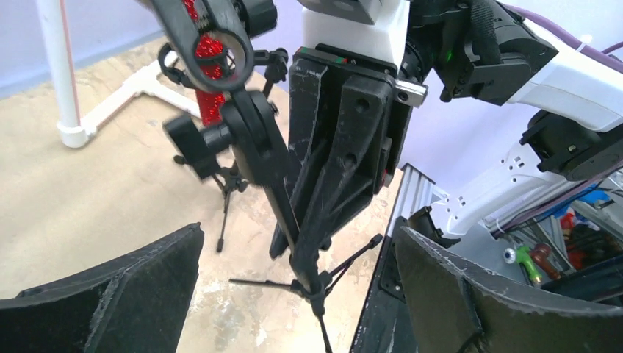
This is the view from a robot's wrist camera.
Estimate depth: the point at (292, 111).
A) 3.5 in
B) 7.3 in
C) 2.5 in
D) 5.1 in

B)

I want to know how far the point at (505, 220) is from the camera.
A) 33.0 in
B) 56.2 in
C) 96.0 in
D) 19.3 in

A)

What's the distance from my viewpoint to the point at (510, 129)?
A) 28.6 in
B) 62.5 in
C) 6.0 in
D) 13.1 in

A)

